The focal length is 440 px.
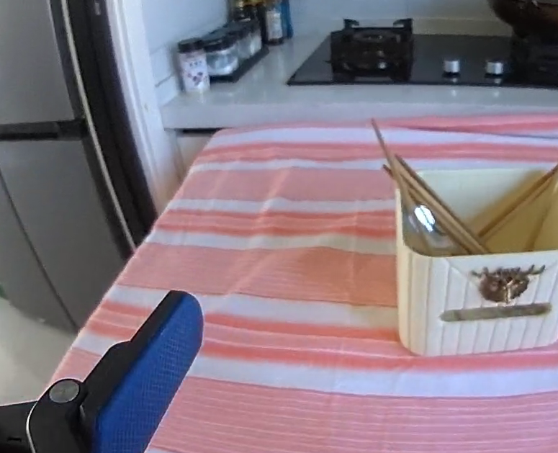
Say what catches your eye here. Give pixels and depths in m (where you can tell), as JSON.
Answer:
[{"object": "grey fridge", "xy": [1, 52]}, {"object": "metal spoon", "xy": [425, 222], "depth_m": 0.392}, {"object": "stove", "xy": [461, 56]}, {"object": "cream ribbed utensil holder", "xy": [494, 292], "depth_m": 0.316}, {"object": "striped table", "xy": [317, 414], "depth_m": 0.355}]

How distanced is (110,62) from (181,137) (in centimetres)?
22.8

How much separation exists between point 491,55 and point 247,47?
0.592 meters

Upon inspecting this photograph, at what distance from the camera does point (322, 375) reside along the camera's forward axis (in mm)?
387

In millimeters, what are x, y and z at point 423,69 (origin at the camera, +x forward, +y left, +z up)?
(855, -297, 329)

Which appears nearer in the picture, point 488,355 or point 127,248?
point 488,355

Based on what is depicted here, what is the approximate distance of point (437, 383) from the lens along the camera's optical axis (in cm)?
35.5

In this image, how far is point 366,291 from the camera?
18.10 inches

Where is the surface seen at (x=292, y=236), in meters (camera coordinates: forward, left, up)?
(0.556, -0.017, -0.012)

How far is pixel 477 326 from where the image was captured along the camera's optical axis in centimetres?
34.5

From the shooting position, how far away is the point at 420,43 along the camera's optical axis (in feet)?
3.332

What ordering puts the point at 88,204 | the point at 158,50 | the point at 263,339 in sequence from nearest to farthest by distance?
the point at 263,339 < the point at 158,50 < the point at 88,204

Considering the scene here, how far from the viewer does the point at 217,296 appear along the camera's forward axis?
486 millimetres

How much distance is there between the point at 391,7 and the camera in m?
1.140

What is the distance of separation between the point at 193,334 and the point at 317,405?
0.923ft

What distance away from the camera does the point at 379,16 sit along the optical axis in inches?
45.90

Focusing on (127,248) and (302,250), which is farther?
(127,248)

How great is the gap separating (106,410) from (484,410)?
1.105 ft
